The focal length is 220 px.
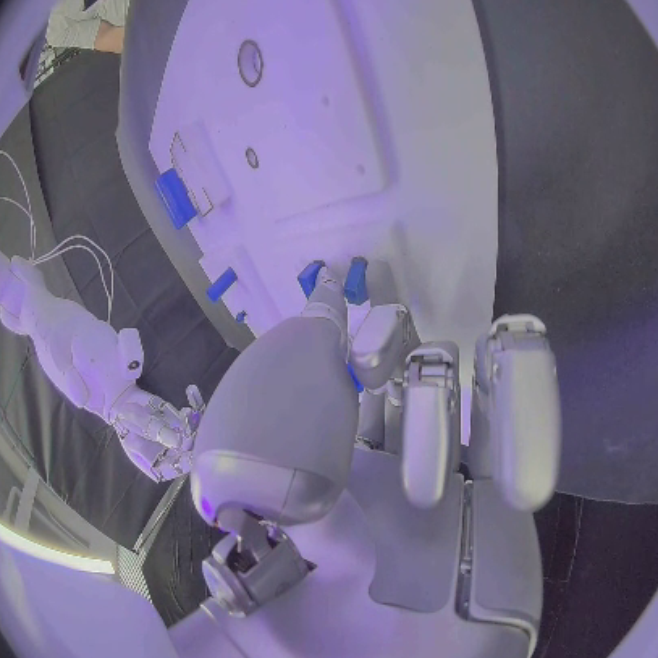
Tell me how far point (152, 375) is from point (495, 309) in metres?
1.247

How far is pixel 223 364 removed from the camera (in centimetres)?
115.5

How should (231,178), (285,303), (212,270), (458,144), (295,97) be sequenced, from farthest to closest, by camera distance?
(212,270), (285,303), (231,178), (295,97), (458,144)

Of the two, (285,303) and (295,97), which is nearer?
(295,97)

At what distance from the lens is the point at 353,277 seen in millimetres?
127

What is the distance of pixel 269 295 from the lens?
24.4 centimetres

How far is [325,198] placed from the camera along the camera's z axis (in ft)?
0.387

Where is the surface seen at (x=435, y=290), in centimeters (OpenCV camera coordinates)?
(6.1, -1.8, 11.6)

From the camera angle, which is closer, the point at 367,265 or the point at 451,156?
the point at 451,156

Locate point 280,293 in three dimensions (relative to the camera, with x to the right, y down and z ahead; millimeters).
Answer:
(-51, -30, 227)

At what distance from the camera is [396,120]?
76 millimetres

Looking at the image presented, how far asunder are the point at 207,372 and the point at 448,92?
1.284 metres

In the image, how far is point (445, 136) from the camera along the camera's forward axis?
0.069 meters

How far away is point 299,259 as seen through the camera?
0.570 feet

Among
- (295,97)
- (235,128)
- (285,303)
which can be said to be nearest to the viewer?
(295,97)

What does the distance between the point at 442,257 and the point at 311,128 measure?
0.290 ft

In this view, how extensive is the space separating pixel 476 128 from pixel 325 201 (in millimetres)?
85

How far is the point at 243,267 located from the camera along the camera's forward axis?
24.9 cm

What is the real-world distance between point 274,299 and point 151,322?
3.298 feet

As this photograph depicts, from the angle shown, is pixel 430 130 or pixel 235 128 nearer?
pixel 430 130

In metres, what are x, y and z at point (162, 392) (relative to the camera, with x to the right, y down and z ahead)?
(-0.837, 0.254, 0.910)

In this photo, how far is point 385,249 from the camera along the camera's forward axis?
0.120 metres

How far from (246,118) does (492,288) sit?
173mm
